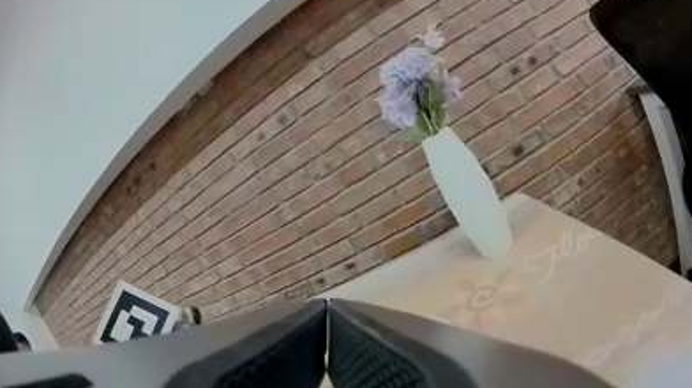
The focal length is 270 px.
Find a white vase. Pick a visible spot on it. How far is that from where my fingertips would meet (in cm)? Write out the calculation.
Where the fingertips would meet: pixel (309, 295), depth ≈ 10.7 cm
White vase: pixel (470, 194), depth ≈ 35.6 cm
Ahead = object depth - fingertip depth = 35.6 - 10.7 = 24.9 cm
Right of the fingertips ≈ 21.4 cm
Down from the fingertips ≈ -1.8 cm
Straight-line distance = √(ahead² + right² + down²) = √(24.9² + 21.4² + (-1.8)²) = 32.9 cm
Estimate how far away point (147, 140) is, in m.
0.831
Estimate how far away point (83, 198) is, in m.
0.866
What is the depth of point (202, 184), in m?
0.864
